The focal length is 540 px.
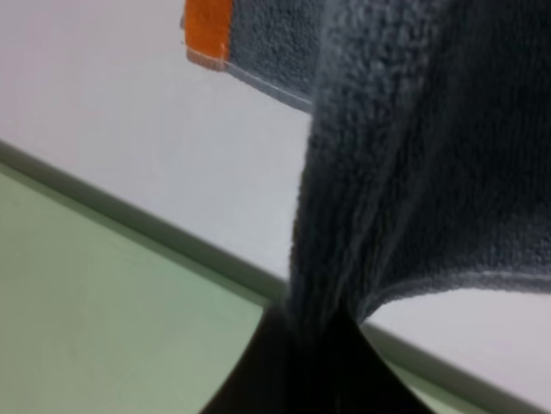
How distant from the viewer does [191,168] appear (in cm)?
24.8

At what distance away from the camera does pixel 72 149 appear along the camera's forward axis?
0.909 ft

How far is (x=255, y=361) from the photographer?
0.309 feet

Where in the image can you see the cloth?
[420,152]

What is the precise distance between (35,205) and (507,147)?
0.243 meters

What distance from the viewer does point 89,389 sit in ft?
1.138

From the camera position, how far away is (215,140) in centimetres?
23.7

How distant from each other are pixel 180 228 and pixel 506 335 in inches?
6.00

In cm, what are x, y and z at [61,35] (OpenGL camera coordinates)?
(-9.8, 7.9, -25.2)

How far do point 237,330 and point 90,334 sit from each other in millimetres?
107

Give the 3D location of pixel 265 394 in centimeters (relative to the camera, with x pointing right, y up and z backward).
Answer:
(-0.2, -2.9, -8.4)

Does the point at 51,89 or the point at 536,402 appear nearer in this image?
the point at 536,402

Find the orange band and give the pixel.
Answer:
(209,28)

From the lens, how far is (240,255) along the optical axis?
0.255 m

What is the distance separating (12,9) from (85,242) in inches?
4.73

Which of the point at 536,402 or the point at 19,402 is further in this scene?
the point at 19,402

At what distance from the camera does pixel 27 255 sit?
32.1cm

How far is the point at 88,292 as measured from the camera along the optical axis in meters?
0.309

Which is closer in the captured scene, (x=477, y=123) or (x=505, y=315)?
(x=477, y=123)
